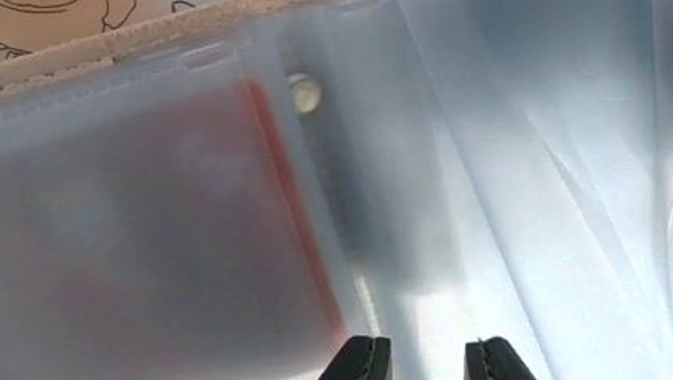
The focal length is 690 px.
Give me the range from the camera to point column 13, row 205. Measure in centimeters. 9.4 cm.
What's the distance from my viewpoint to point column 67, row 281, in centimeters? 9.9 cm.
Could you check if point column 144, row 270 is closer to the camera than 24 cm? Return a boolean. True
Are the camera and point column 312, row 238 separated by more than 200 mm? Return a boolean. False
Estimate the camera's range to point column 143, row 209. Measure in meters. 0.098 m.
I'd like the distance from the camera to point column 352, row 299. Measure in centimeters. 11.3 cm.
